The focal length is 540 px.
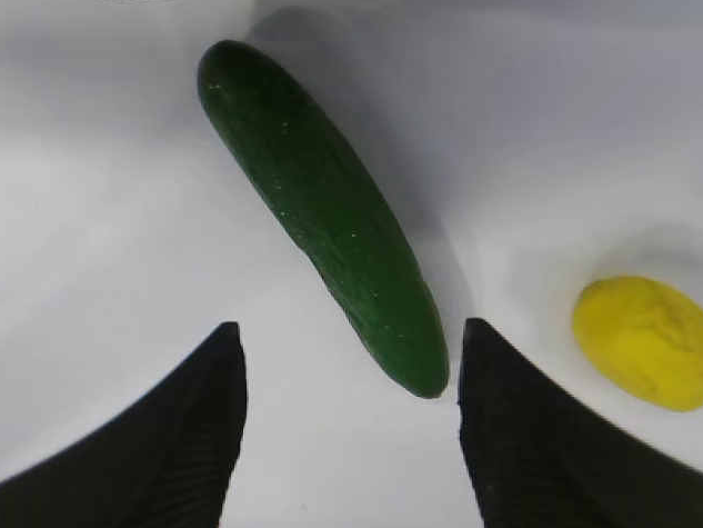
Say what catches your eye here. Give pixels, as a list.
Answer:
- lemon [646, 342]

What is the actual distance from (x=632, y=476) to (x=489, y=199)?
0.236 meters

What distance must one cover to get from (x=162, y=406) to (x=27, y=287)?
0.782ft

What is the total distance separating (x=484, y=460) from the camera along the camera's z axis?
10.2cm

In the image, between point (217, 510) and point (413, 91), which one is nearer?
point (217, 510)

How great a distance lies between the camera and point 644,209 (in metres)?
0.298

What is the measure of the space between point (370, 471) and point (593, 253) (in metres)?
0.170

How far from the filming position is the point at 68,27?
266mm

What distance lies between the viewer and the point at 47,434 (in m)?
0.290

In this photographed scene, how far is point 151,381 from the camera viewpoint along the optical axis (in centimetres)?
29.0

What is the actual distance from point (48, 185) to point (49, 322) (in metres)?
0.070

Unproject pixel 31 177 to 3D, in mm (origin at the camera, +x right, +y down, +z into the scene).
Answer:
(-159, -43, 274)

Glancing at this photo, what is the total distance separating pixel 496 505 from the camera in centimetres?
9.5

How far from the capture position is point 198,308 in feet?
0.940

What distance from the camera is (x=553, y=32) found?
0.931 feet

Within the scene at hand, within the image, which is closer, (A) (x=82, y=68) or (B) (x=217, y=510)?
(B) (x=217, y=510)

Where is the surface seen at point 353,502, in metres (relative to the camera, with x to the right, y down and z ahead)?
(0.001, 0.130, 0.304)
